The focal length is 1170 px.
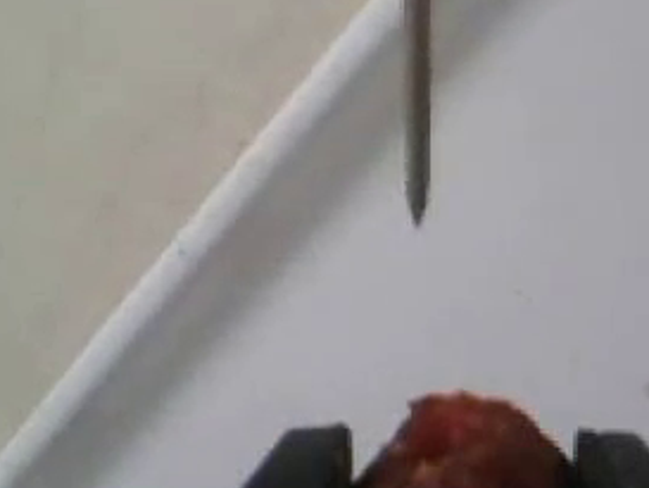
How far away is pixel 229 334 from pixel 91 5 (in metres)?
0.072

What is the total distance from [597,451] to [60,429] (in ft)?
0.589

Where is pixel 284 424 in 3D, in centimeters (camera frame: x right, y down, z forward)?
(-0.8, 3.8, 25.3)

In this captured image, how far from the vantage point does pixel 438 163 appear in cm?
22.3

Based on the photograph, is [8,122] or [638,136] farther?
[8,122]

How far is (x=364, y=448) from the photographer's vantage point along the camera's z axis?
25.0cm

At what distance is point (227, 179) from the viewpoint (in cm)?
23.3

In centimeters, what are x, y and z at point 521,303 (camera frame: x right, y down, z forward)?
(3.9, 1.2, 22.8)

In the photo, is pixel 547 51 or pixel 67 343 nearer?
pixel 547 51

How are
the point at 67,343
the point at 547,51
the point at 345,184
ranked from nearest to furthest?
the point at 547,51
the point at 345,184
the point at 67,343

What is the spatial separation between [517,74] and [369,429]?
82 mm

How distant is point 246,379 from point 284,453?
143mm

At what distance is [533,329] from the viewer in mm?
229

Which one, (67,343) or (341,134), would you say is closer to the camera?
(341,134)

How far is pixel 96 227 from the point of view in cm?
25.2

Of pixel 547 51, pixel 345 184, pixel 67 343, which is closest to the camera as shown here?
pixel 547 51

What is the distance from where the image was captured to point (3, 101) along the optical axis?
248 millimetres

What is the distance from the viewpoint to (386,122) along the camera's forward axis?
223 mm

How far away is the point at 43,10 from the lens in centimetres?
23.8

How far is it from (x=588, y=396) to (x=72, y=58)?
12.3 cm

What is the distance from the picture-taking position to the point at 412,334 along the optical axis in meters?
0.237

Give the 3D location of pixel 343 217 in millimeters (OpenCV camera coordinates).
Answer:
(4, -5, 233)

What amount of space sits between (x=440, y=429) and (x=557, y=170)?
0.361ft
